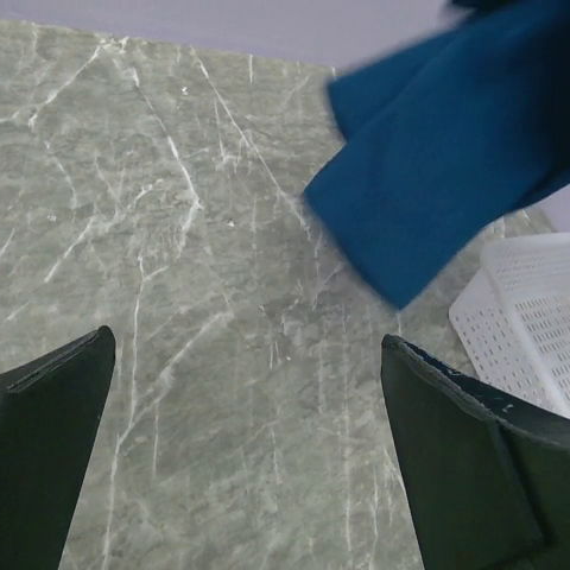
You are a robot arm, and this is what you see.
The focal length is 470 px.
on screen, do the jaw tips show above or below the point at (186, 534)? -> Above
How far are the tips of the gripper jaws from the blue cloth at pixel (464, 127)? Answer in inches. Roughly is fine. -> Approx. 7in
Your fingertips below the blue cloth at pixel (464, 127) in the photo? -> Yes
